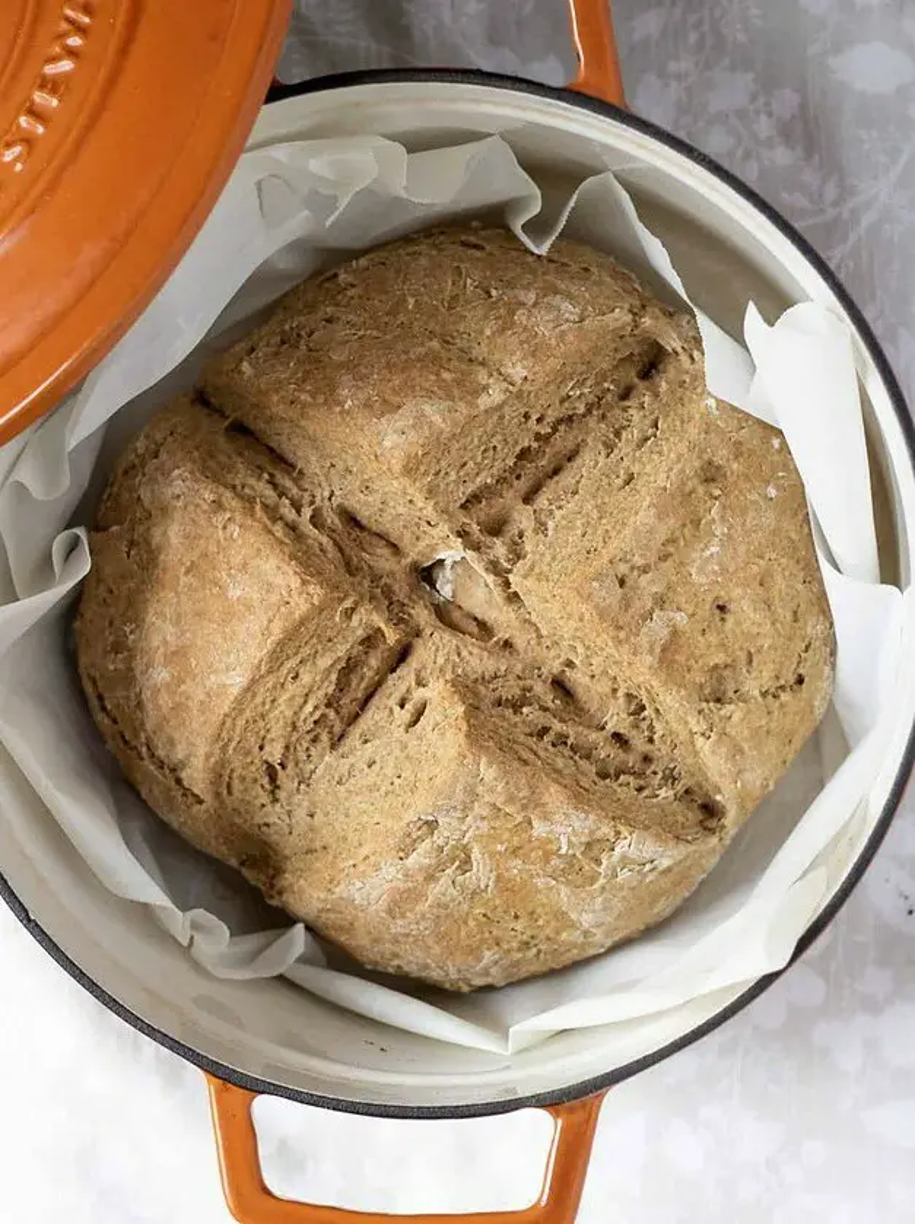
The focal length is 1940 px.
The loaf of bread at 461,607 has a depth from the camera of 51.9 cm.
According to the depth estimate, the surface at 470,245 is 52.0 cm from the camera.
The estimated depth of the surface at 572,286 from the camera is 51.0 cm.
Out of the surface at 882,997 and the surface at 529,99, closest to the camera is the surface at 529,99.
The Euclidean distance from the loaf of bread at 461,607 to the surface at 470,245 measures 9.7 cm.
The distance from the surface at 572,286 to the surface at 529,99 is 5.4 cm.
